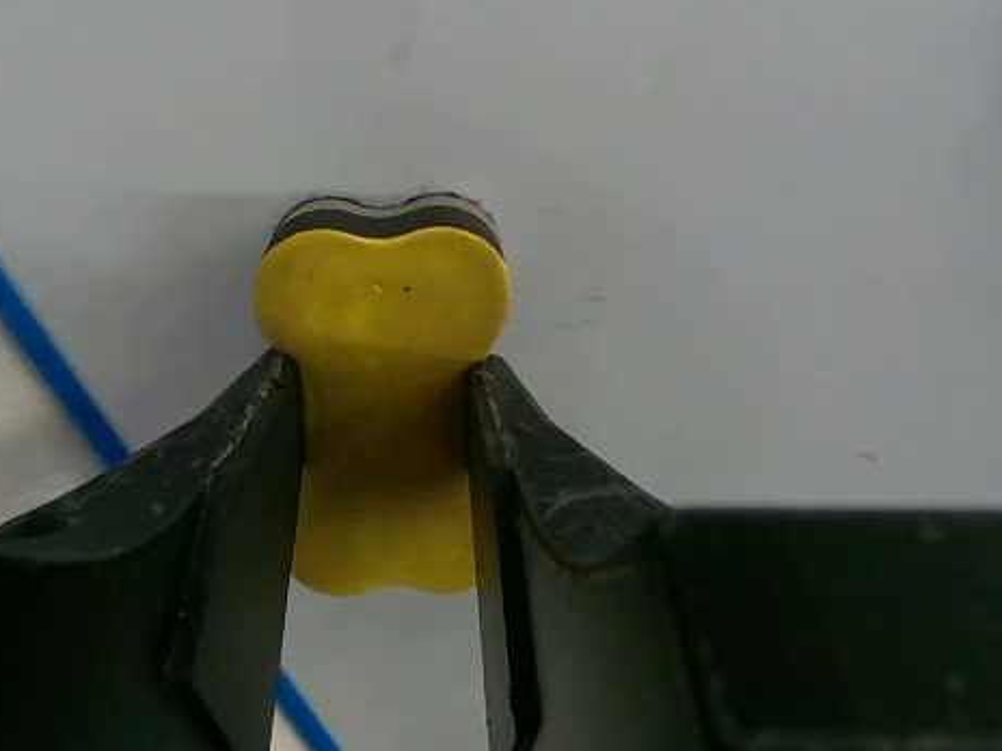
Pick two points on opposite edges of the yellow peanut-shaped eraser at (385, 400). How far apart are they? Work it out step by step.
Actual size ≈ 6.9 cm
Edges: (381, 209), (389, 586)
Apparent size = sqrt((389 - 381)^2 + (586 - 209)^2) = 377 px
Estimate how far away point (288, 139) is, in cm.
14.5
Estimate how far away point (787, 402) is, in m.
0.166
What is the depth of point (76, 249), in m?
0.152
